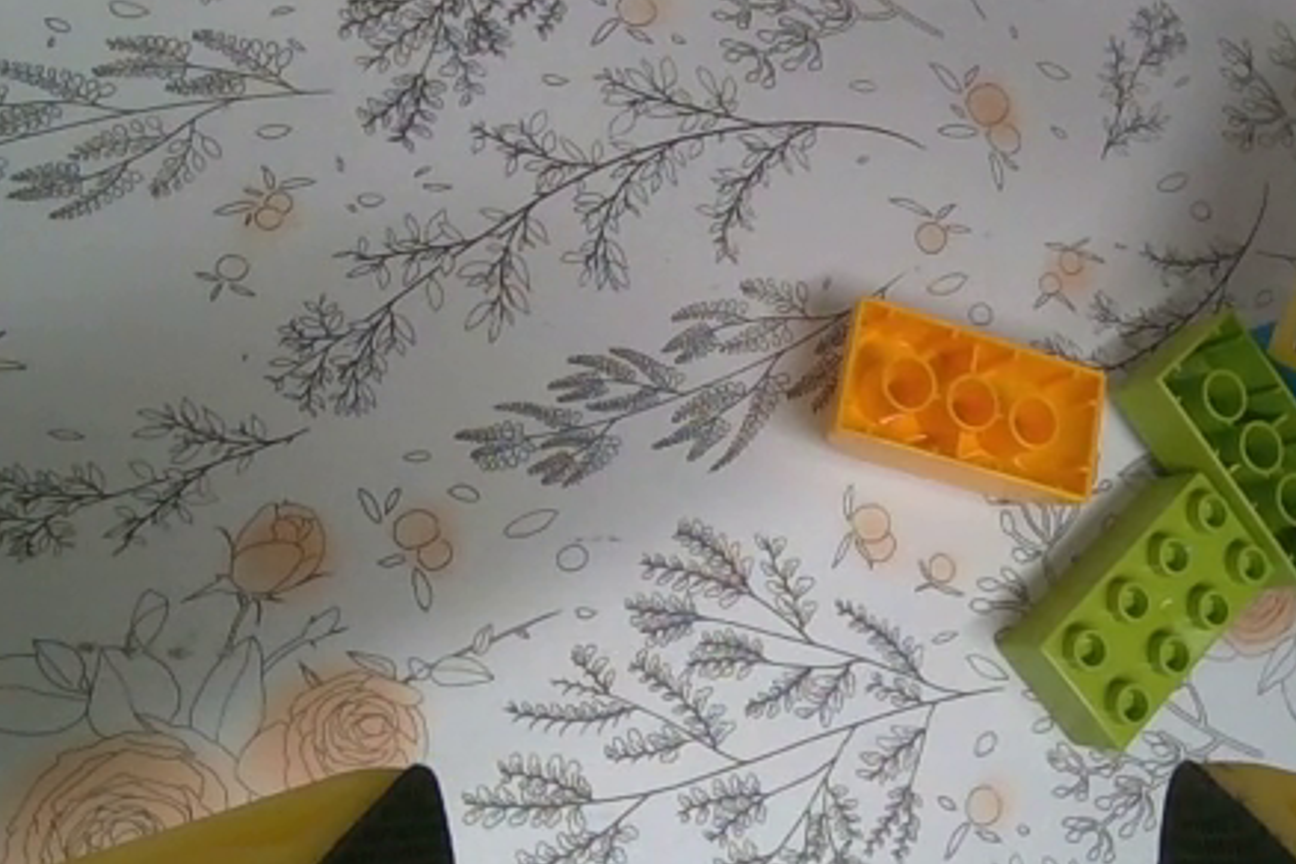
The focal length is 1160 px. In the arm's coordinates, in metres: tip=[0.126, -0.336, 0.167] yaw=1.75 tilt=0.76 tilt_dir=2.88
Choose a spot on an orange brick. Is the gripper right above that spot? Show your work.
Orange brick: pixel (972, 397)
Where the gripper would land: (522, 727)
Offset right in the image ≈ 0.096 m
Offset up in the image ≈ 0.070 m
Image right, in the arm's axes = (cos(yaw), sin(yaw)) = (cos(1.75), sin(1.75)) = (-0.178, 0.984)
Image up, in the arm's axes = (-sin(yaw), cos(yaw)) = (-0.984, -0.178)
Move = offset right * image right + offset up * image up = 0.096 * (-0.178, 0.984) + 0.070 * (-0.984, -0.178) = (-0.086, 0.082) m
Goal = tip + move = (0.126, -0.336) + (-0.086, 0.082) = (0.040, -0.254) m
Length of the move = sqrt((-0.086)^2 + 0.082^2) = 0.119 m
Lined up (within 0.02 m)? 0.119 >= 0.02, so no
